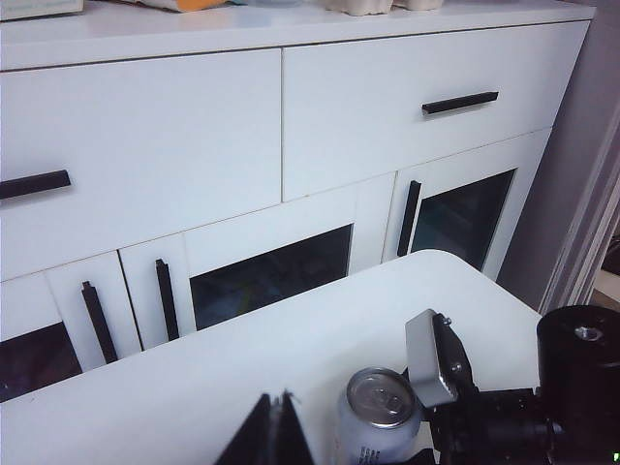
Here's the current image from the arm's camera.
Operator: Compute the norm of the vector from the surface at 166,53 to the surface at 479,19.
Robot: About 43 centimeters.
Operator: How far is the surface at 166,53 from me, looking through this camera?
Robot: About 40 centimeters.
Operator: Which object, the surface at 423,89 or the surface at 130,377, has more distance to the camera?
Robot: The surface at 423,89.
Operator: In this picture, how far from the camera is the surface at 479,19?
Robot: About 60 centimeters.
Operator: Tell me how far into the scene the surface at 519,179 sits, measured from the camera.
Robot: About 89 centimeters.
Operator: Say how far the surface at 246,164 is from the surface at 519,179.
Robot: About 62 centimeters.
Operator: Measure how far the surface at 153,235 and the surface at 423,89 are from each other.
Robot: About 40 centimeters.
